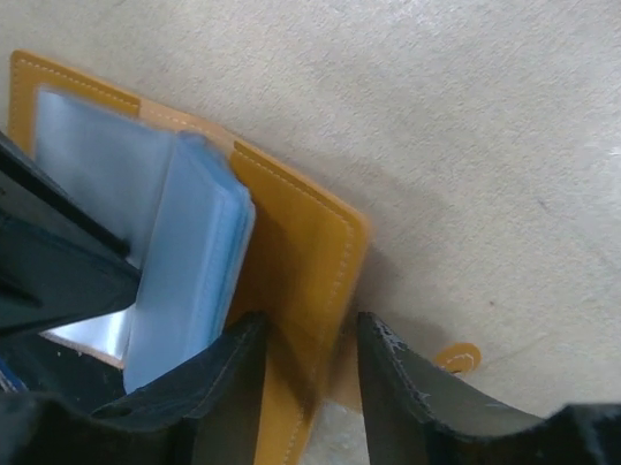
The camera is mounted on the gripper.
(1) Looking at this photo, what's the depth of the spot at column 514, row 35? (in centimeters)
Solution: Its depth is about 13.0 cm.
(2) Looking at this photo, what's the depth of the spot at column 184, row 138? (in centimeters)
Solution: Its depth is about 15.4 cm.
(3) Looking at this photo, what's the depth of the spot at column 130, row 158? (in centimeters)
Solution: Its depth is about 17.2 cm.
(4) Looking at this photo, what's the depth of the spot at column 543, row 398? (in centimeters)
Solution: Its depth is about 14.4 cm.
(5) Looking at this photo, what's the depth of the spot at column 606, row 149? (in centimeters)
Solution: Its depth is about 12.7 cm.
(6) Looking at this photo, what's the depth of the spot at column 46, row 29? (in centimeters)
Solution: Its depth is about 18.8 cm.
